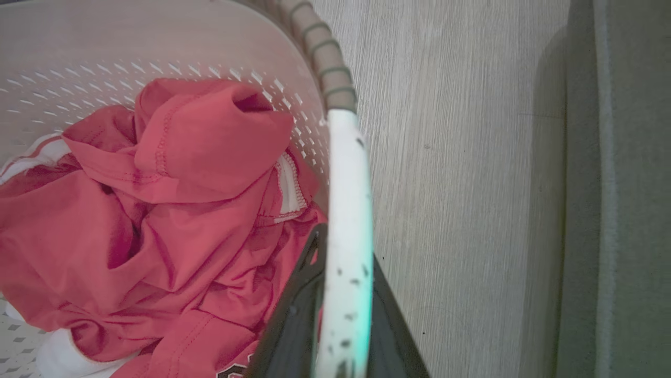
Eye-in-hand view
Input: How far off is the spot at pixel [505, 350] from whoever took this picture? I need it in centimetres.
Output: 27.1
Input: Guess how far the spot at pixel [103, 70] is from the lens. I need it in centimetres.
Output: 16.0
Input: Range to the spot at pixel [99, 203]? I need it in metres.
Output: 0.173
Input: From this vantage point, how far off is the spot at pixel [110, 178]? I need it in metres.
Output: 0.168
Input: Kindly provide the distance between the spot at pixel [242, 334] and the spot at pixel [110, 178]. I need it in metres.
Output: 0.136
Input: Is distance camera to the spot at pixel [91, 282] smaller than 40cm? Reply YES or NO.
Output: YES
